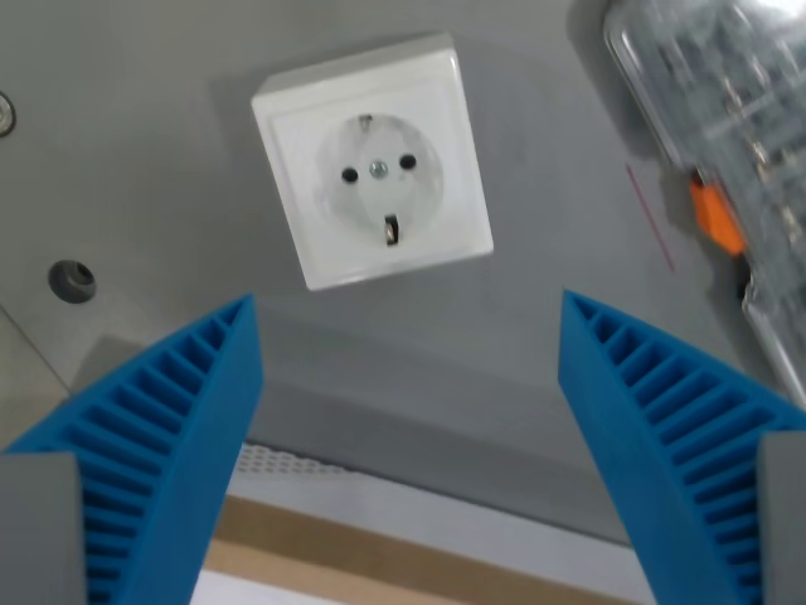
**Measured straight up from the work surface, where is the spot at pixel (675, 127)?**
Its height is 1.5 centimeters.

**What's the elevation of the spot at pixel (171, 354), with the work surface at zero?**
It's 16.2 centimeters up.

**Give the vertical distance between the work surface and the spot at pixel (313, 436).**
It's 0.0 centimeters up.

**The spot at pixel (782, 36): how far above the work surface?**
It's 1.6 centimeters up.

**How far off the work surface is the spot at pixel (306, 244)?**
It's 4.8 centimeters up.

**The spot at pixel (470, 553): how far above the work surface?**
It's 3.2 centimeters up.

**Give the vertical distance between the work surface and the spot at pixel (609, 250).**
It's 0.0 centimeters up.

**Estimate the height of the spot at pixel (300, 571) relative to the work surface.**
It's 6.1 centimeters up.

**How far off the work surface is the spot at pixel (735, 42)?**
Its height is 1.5 centimeters.

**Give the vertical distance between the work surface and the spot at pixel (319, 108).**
Its height is 4.7 centimeters.

